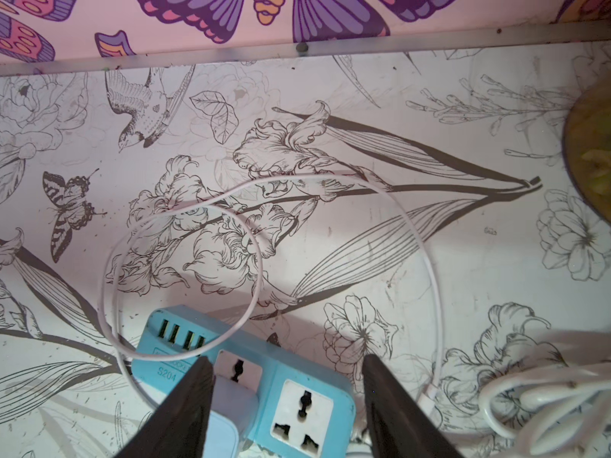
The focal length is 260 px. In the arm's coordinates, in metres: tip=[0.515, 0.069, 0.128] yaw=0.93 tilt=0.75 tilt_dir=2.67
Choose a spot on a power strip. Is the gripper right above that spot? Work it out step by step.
Power strip: at (301, 425)
Spot straight below the gripper: (311, 335)
Error right in the picture: about -0.006 m
Error up in the picture: about -0.048 m
Picture right, in the arm's axes = (cos(yaw), sin(yaw)) = (cos(0.93), sin(0.93)) = (0.598, 0.802)
Picture up, in the arm's axes = (-sin(yaw), cos(yaw)) = (-0.802, 0.598)
Move = error right * picture right + error up * picture up = -0.006 * (0.598, 0.802) + (-0.048) * (-0.802, 0.598) = (0.035, -0.034) m
Target = tip + move = (0.515, 0.069) + (0.035, -0.034) = (0.550, 0.035) m
Length of the move = sqrt(0.035^2 + (-0.034)^2) = 0.049 m
Lined up (within 0.02 m)? 0.049 >= 0.02, so no
